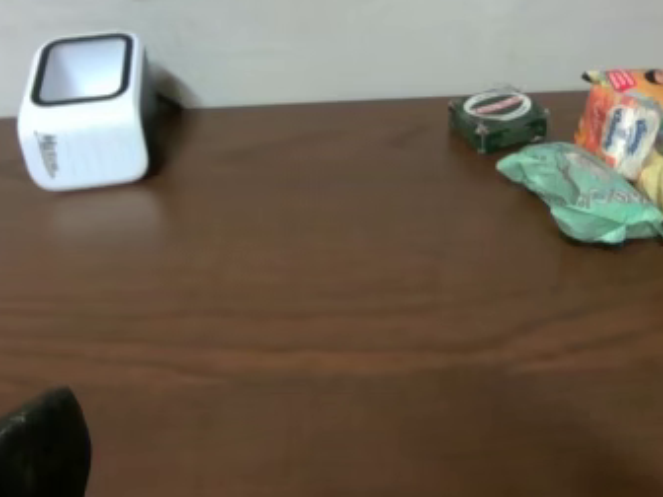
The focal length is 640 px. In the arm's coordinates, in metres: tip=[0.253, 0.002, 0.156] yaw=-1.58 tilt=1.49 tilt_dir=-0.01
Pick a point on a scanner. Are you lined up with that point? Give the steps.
Scanner: pixel (85, 109)
Where the gripper would land, going straight down: below the image
Error right in the image ≈ -0.225 m
Error up in the image ≈ 0.362 m
Image right, in the arm's axes = (cos(yaw), sin(yaw)) = (cos(-1.58), sin(-1.58)) = (-0.009, -1.000)
Image up, in the arm's axes = (-sin(yaw), cos(yaw)) = (1.000, -0.009)
Move = error right × image right + error up × image up = -0.225 × (-0.009, -1.000) + 0.362 × (1.000, -0.009) = (0.364, 0.222) m
New position = tip + move = (0.253, 0.002) + (0.364, 0.222) = (0.617, 0.224) m
Length of the move = √(0.364² + 0.222²) = 0.426 m
Lined up (within 0.02 m)? 0.426 ≥ 0.02, so no
